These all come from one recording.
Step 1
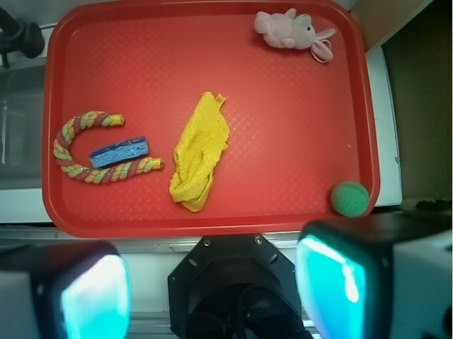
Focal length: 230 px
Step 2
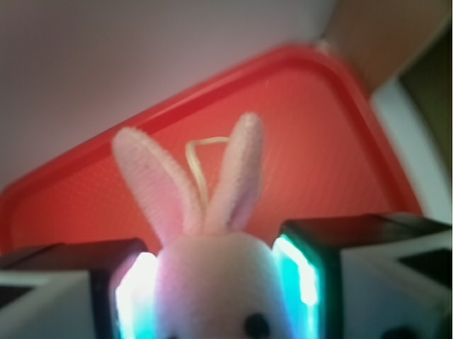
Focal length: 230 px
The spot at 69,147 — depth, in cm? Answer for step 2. 25.3
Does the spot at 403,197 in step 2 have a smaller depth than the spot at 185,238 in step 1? Yes
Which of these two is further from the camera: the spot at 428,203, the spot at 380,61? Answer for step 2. spot at 428,203
